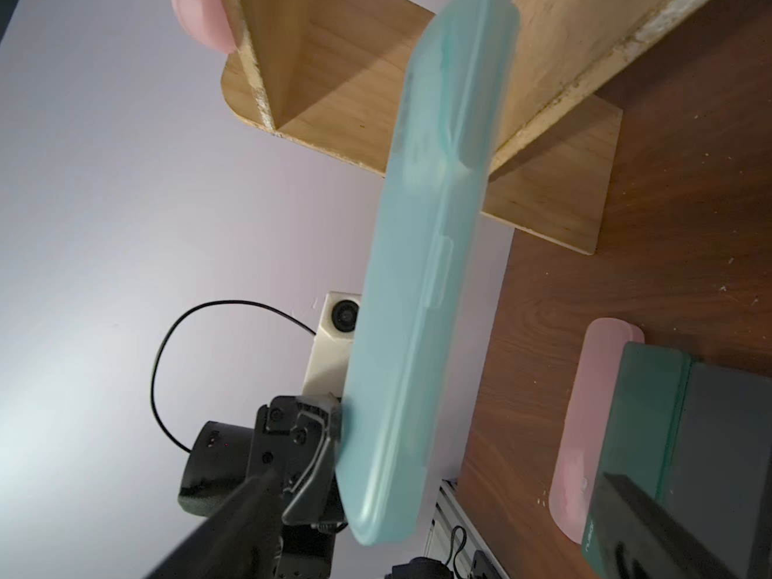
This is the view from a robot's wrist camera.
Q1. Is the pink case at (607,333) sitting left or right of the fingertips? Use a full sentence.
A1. Horizontally, the pink case at (607,333) is offset from the gripper to the right.

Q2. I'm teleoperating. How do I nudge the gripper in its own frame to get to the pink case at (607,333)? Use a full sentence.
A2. Measured from the fingertips in the gripper frame, the pink case at (607,333) lies 199 millimetres right, 159 millimetres down and 305 millimetres forward.

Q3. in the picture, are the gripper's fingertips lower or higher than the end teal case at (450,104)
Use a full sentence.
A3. The gripper's fingertips are lower in the picture.

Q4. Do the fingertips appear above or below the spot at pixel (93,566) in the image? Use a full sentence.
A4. In the image, the fingertips are above the spot at pixel (93,566).

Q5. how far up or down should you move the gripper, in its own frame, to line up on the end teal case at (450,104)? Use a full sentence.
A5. The up/down offset of the end teal case at (450,104) from the tool axis, in the gripper frame, is 76 millimetres up.

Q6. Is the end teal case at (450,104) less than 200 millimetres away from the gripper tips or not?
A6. Yes

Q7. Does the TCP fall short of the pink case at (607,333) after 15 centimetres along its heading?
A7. Yes

